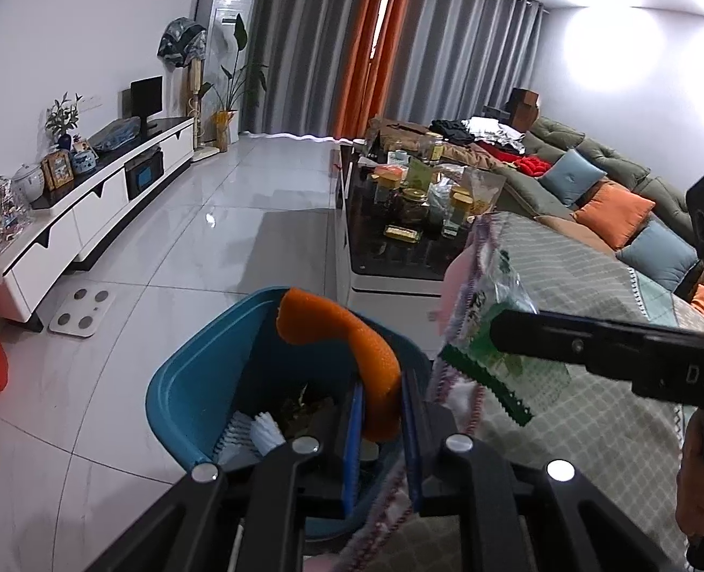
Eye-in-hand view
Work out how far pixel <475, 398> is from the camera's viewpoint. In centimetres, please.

17.1

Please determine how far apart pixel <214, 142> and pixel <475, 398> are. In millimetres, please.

3174

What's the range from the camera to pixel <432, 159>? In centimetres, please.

168.8

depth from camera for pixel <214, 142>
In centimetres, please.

267.8

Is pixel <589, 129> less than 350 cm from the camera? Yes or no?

yes

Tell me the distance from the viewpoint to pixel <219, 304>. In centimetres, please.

122.3

